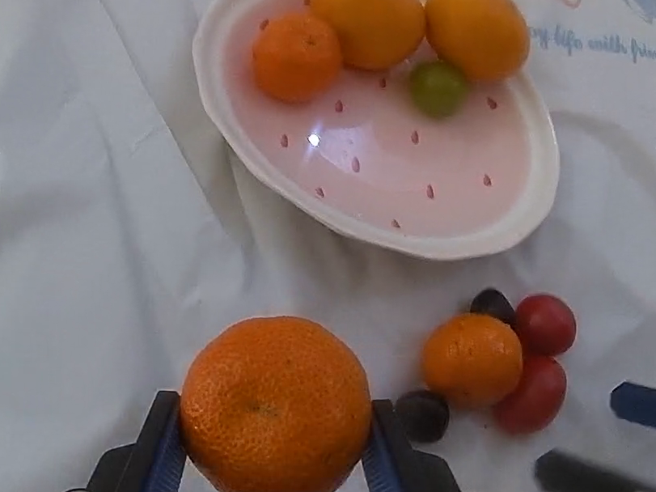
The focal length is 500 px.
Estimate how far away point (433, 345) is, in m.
0.193
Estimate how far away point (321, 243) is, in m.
0.212
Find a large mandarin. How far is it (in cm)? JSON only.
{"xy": [277, 411], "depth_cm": 10.2}
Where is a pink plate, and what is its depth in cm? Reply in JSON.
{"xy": [430, 186], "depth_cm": 23.8}
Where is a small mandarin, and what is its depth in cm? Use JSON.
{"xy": [296, 57], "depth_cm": 20.8}
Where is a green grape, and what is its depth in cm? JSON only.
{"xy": [438, 88], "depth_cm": 23.9}
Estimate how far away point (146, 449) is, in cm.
9.2
